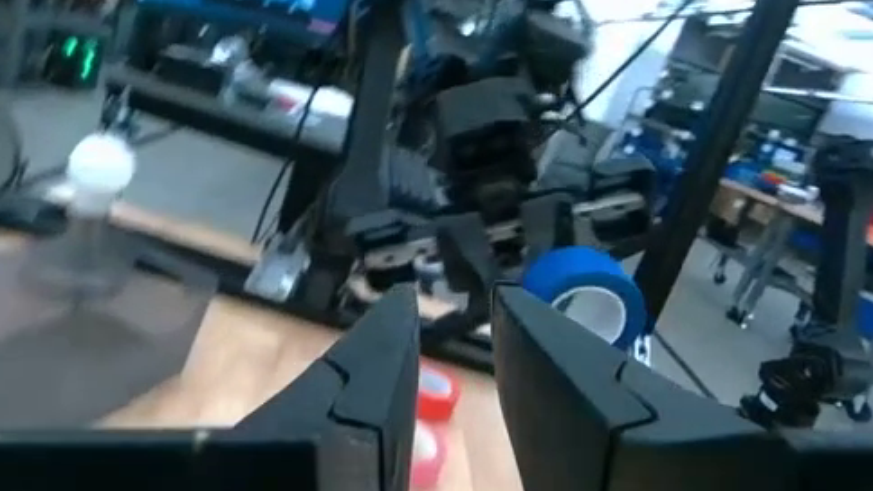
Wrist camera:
<question>Relative to the hand, does the blue tape roll fall on the left or right?
(A) left (B) right</question>
<answer>(B) right</answer>
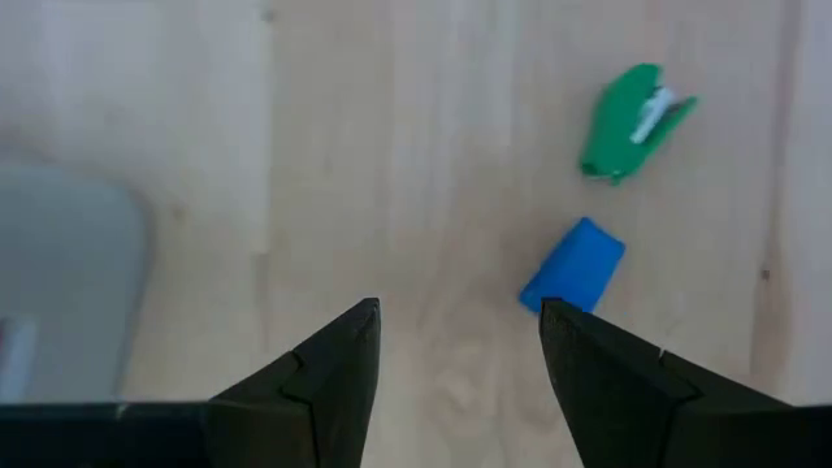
<question>Relative to the hand, does the small blue block fall on the left or right?
(A) right (B) left</question>
<answer>(A) right</answer>
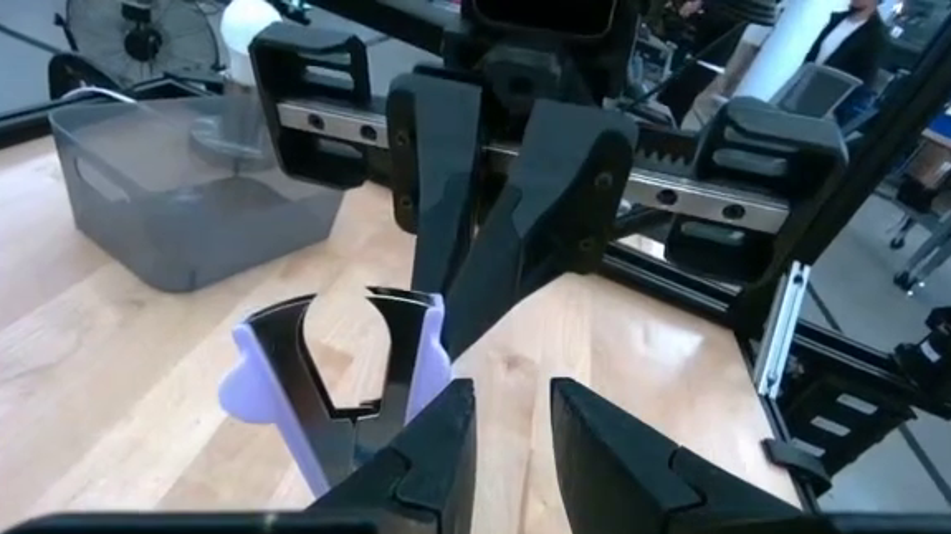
<question>Relative to the hand, does the metal-clawed staple remover at (275, 394) fall on the left or right?
(A) right (B) left</question>
<answer>(B) left</answer>
